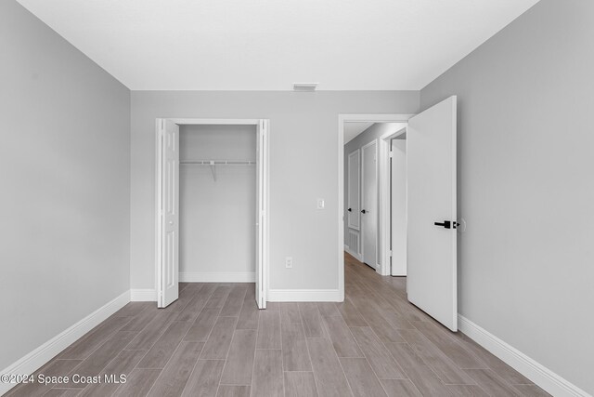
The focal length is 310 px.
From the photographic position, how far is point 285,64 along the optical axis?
118 inches

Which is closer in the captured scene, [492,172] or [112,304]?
[492,172]

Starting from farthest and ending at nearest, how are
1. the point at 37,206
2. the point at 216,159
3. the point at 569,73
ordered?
the point at 216,159
the point at 37,206
the point at 569,73

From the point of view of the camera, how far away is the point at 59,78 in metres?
2.47

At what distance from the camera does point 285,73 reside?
3213 mm

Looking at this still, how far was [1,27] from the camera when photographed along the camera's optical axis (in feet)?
6.31

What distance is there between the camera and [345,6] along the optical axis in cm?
208

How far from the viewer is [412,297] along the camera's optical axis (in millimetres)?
3531

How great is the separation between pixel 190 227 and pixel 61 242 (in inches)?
76.6

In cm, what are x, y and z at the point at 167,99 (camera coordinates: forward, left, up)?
(367, 154, 118)

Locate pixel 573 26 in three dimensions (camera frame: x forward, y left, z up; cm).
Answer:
(182, -163, 101)

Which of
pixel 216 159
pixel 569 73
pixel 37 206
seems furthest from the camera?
pixel 216 159

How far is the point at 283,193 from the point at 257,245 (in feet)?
2.24

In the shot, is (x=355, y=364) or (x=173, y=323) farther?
(x=173, y=323)

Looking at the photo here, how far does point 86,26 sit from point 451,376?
3682mm

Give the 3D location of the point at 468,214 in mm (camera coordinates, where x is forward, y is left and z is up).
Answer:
(2795, -1554, -143)

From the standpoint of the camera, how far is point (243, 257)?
14.5 ft

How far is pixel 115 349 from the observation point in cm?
247

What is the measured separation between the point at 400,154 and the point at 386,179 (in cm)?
46

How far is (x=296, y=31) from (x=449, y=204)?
1983 millimetres

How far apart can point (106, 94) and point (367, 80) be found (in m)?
2.75

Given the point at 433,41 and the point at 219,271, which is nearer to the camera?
the point at 433,41

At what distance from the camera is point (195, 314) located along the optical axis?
3207mm
